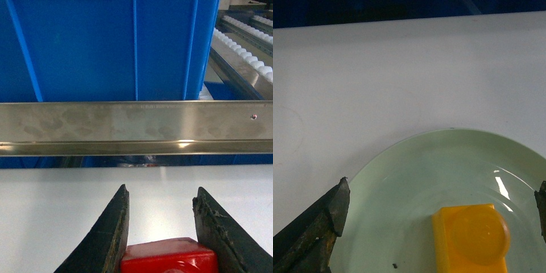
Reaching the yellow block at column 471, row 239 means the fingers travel 1 cm right, 2 cm down and 1 cm back.
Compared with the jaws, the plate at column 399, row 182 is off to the left.
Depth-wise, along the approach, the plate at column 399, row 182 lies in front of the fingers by 5 cm.
